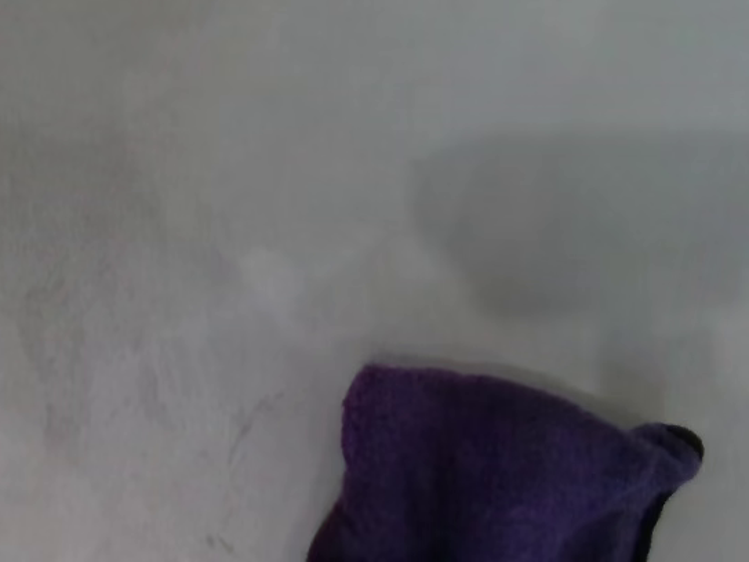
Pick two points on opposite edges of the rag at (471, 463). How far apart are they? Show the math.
Real size ≈ 8.4 cm
Edges: (345, 463), (701, 463)
Size in the image = 701 − 345 = 356 px
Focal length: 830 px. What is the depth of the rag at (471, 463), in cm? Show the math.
Depth = focal length × real size / size in the image = 830 × 8.4 / 356 = 19.6 cm
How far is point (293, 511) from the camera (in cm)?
19.9
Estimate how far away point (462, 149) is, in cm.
22.8
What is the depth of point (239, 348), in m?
0.208
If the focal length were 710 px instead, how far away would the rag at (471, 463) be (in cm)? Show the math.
Depth = focal length × real size / size in the image = 710 × 8.4 / 356 = 16.8 cm
